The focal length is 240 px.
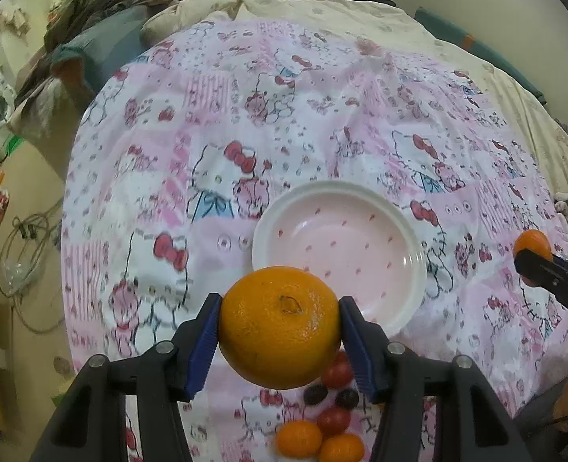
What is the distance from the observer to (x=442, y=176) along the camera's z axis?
13.38 inches

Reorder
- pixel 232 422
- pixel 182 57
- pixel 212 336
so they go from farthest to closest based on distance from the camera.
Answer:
pixel 182 57, pixel 232 422, pixel 212 336

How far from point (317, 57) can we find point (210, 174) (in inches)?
17.36

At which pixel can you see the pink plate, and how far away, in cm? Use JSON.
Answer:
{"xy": [342, 242], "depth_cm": 28.7}

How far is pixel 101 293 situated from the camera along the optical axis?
0.214 meters

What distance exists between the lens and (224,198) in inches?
11.02

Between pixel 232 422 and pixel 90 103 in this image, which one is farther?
pixel 90 103

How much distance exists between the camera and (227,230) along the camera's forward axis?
0.259m

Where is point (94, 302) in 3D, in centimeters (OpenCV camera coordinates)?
(-22.7, 8.4, 21.9)

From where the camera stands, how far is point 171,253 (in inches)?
9.27

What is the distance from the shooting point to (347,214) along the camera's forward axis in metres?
0.303

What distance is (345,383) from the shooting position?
0.195 meters

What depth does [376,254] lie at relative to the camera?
282mm

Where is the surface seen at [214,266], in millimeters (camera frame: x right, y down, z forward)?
(-69, 35, 238)

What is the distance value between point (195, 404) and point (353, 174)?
0.336 m

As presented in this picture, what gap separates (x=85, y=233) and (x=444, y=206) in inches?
20.37

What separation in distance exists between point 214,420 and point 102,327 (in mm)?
157

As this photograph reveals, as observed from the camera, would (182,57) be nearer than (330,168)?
No
